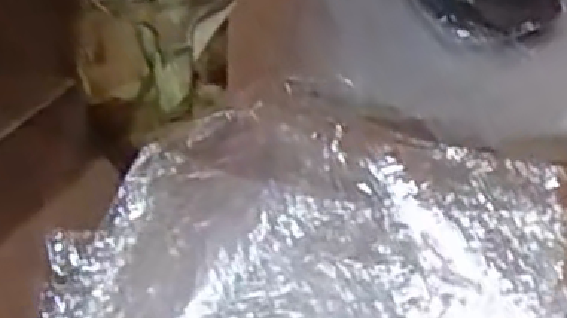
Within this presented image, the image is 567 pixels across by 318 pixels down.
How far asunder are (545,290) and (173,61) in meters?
0.290

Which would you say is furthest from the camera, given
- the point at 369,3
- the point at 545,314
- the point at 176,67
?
the point at 369,3

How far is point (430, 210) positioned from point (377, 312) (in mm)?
90

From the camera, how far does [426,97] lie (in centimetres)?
79.7

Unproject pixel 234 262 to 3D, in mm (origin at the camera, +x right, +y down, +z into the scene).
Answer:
(-32, 68, 637)

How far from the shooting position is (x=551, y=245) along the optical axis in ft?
2.075

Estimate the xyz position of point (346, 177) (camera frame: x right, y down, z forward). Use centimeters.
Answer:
(4.5, 1.3, 69.7)

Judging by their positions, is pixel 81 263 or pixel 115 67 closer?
pixel 81 263

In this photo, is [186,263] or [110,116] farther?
[110,116]

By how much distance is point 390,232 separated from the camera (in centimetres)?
66.0

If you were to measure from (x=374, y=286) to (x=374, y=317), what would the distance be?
0.024 metres

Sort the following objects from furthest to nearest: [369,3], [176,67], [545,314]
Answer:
[369,3] → [176,67] → [545,314]

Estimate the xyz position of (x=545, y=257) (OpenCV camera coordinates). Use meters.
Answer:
(0.168, 0.064, 0.626)

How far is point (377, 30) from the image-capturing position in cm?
85.1

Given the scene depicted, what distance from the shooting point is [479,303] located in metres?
0.612

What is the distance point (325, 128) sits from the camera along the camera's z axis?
717 mm

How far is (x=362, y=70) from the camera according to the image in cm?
82.9

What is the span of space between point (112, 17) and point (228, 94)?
10.0 cm

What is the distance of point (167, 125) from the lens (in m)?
0.687

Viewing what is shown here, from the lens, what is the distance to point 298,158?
700 mm

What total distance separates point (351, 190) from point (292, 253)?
6.7 centimetres

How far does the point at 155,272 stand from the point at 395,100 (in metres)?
0.281

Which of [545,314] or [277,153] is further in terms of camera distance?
[277,153]
